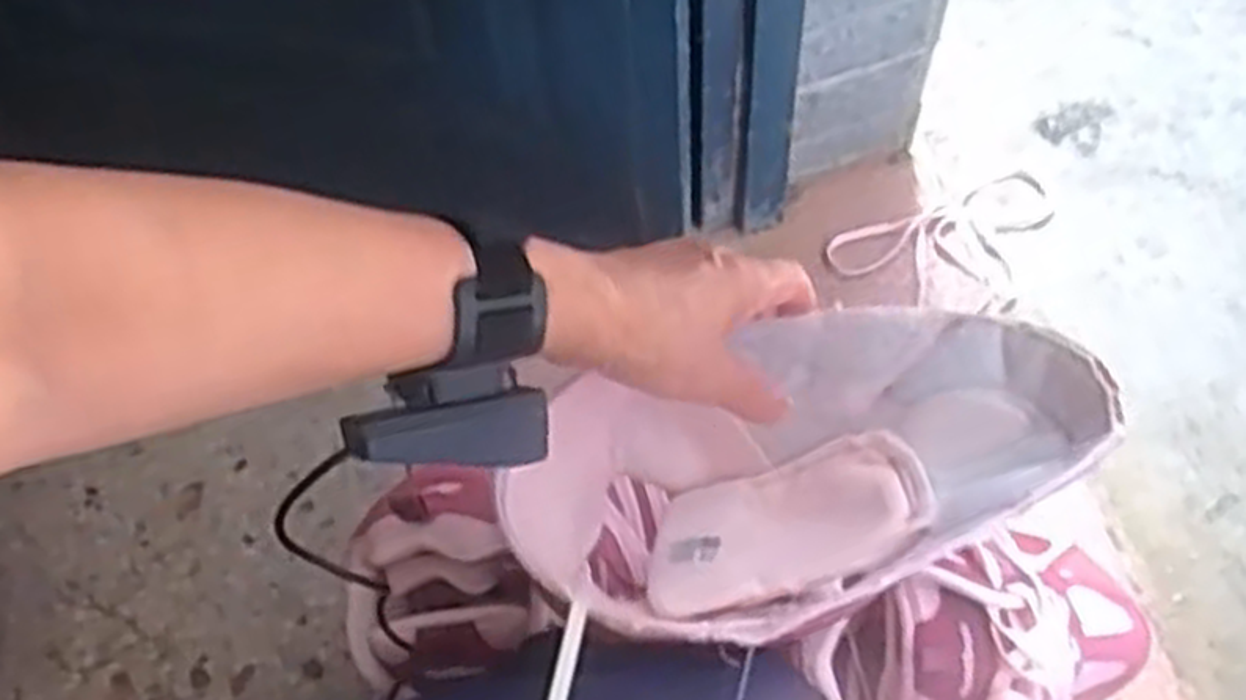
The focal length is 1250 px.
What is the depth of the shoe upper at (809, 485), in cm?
53.3
